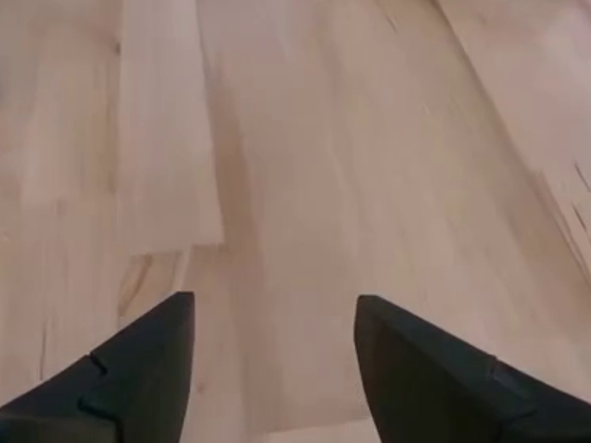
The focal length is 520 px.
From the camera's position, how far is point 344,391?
0.186 meters

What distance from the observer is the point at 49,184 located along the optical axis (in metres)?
0.231

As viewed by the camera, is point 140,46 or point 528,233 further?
point 140,46

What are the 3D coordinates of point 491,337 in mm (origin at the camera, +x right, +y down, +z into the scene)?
(72, 43, 199)

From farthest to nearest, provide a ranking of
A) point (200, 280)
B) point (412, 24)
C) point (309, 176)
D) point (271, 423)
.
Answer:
point (412, 24) > point (309, 176) > point (200, 280) > point (271, 423)

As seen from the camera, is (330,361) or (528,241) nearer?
(330,361)

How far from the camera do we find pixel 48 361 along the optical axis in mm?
187

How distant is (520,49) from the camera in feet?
0.935

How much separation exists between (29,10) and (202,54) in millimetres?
121

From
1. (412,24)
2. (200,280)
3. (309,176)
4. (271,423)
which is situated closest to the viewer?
(271,423)

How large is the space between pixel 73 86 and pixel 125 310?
138 millimetres

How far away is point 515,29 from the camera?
29.4 centimetres

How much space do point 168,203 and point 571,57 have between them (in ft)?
0.718

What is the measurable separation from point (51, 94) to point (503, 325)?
0.242 metres

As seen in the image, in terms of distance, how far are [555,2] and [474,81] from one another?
0.276 ft

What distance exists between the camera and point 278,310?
20.1 cm

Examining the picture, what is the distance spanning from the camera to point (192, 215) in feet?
0.734

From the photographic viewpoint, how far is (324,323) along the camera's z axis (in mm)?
199

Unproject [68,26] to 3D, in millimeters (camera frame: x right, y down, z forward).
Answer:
(-135, -117, 293)

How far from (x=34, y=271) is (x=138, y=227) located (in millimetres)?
48

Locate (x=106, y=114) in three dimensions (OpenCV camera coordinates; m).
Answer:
(-0.097, -0.055, 0.255)

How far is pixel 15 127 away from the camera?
250 mm

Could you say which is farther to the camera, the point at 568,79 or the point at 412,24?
the point at 412,24
